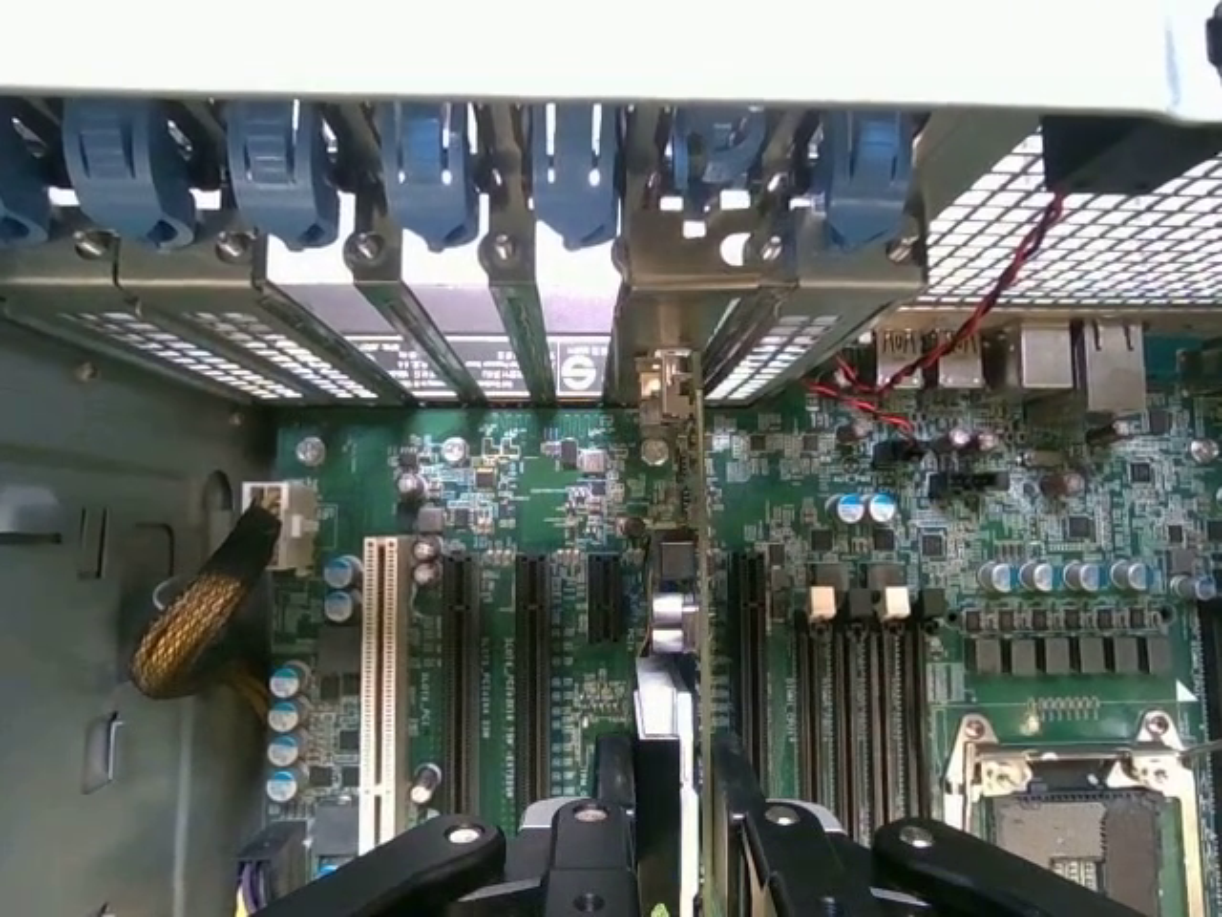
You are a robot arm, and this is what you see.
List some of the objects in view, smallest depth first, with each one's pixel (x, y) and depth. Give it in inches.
- blue plastic latch: [277, 157], 3.8 in
- blue plastic latch: [126, 170], 3.8 in
- blue plastic latch: [573, 146], 3.9 in
- blue plastic latch: [428, 178], 3.9 in
- blue plastic latch: [865, 157], 3.9 in
- blue plastic latch: [715, 149], 4.0 in
- red wire: [1032, 243], 4.7 in
- braided power cable: [174, 656], 5.8 in
- green motherboard: [967, 619], 8.7 in

